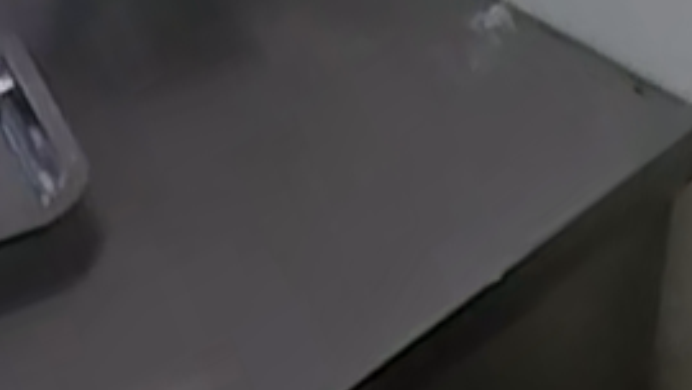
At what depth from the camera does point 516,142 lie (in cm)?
91.1

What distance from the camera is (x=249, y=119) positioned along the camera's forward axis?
88.8cm

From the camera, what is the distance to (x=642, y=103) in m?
0.890

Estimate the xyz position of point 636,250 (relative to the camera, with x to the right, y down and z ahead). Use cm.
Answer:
(17.1, 3.2, 91.6)

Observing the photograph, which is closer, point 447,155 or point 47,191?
point 47,191

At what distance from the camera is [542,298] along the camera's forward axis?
2.740ft

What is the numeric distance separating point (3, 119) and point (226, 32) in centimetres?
25.9

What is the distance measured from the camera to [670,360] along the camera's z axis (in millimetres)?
1002

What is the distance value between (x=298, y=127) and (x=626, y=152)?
0.187m

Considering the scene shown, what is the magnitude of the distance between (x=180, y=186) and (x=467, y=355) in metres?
0.190

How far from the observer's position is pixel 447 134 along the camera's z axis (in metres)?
0.914

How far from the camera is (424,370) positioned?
789mm

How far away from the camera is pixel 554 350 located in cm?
86.8

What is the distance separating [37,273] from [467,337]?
23.3cm

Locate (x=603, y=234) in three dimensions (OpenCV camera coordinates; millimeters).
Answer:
(144, 22, 874)

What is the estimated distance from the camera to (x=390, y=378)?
772 mm

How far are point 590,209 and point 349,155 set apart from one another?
14.4cm

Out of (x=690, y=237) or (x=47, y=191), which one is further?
(x=690, y=237)

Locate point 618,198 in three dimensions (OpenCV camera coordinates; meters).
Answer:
(0.154, 0.002, 0.878)

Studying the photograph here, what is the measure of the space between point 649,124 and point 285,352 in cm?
24.1
